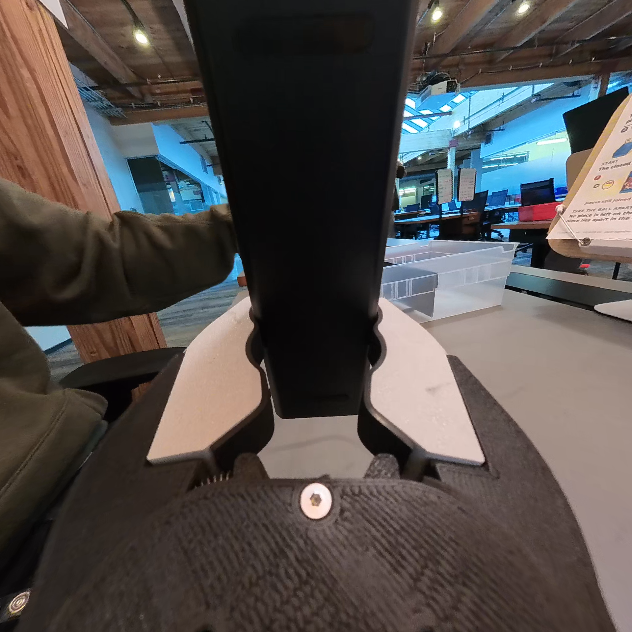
The point at column 548, row 200 — depth? -> It's 352.4 cm away.
The point at column 443, row 304 — depth? -> It's 42.0 cm away.
The point at column 305, row 446 — depth? -> It's 21.7 cm away.
The point at column 209, row 108 — depth? -> It's 6.5 cm away.
The point at column 432, row 272 — depth? -> It's 38.9 cm away.
The point at column 14, row 60 — depth? -> It's 58.0 cm away.
what depth is the point at column 547, row 405 at -> The depth is 22.5 cm.
